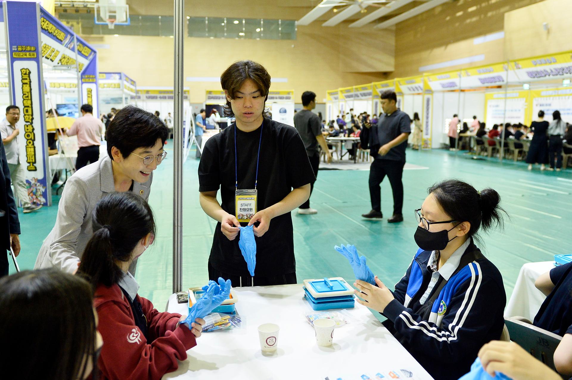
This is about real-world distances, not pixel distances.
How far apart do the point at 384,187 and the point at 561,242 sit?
3.70 m

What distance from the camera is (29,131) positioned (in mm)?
6078

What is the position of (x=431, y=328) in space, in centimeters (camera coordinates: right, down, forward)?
(46, 43, 139)

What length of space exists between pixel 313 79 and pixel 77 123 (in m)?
19.2

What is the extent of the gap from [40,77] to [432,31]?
1986cm

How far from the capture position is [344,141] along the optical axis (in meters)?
12.1

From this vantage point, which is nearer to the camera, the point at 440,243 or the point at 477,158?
the point at 440,243

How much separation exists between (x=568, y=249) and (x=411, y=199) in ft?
8.98

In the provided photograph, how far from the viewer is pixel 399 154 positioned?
17.1 ft

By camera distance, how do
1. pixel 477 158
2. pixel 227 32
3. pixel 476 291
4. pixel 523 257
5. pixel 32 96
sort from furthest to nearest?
1. pixel 227 32
2. pixel 477 158
3. pixel 32 96
4. pixel 523 257
5. pixel 476 291

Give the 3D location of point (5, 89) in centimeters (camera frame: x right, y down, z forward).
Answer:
(-669, -241, 1061)

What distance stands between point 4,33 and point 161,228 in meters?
3.56

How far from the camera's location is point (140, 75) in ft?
74.7

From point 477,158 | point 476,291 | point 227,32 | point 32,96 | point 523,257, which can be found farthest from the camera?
point 227,32

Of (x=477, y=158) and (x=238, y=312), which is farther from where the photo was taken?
(x=477, y=158)

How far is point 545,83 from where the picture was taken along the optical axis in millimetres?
12883

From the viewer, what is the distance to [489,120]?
634 inches

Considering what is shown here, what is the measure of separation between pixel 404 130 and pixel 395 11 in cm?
1969

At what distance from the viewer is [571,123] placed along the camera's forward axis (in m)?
12.2

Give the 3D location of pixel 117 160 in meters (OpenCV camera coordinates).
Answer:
(-0.61, -0.11, 1.61)

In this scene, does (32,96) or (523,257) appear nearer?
(523,257)

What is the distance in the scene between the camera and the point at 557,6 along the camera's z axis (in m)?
13.9

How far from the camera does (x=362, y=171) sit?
10.4 m
